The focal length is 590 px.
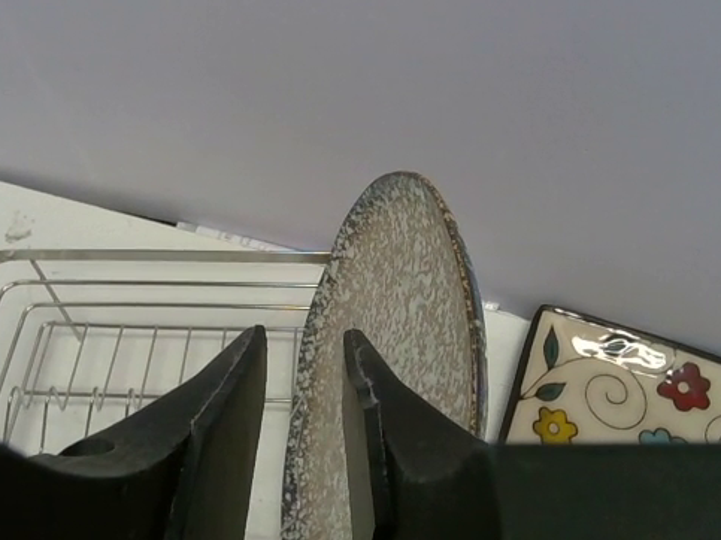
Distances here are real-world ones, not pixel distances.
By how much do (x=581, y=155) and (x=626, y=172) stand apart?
2.9 cm

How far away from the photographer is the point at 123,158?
0.523 m

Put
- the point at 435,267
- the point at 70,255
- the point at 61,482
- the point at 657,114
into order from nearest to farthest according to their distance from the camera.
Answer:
the point at 61,482, the point at 435,267, the point at 657,114, the point at 70,255

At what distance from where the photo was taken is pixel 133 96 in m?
0.445

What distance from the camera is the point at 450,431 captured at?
8.4 cm

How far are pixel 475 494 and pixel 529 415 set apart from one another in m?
0.452

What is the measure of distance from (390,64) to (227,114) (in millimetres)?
141

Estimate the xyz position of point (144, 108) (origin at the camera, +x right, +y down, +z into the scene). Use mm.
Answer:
(-172, -128, 454)

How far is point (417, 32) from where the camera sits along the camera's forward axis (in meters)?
0.332

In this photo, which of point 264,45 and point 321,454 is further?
point 321,454

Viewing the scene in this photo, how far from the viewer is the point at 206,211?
1.821ft

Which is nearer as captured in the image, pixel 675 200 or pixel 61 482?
pixel 61 482

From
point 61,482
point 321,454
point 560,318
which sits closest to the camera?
point 61,482

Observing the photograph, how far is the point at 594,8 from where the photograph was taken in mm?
293

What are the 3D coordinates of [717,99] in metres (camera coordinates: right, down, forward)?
(0.187, -0.090, 0.316)

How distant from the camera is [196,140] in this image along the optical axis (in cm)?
47.1

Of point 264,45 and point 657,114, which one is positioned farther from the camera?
point 264,45

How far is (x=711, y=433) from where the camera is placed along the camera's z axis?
1.503 feet

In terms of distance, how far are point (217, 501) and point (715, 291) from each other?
451mm

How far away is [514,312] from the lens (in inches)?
20.76

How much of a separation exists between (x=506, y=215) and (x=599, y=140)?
0.317 ft

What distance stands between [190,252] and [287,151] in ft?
0.451

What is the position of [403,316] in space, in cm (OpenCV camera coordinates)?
(2.2, 2.4, 30.3)
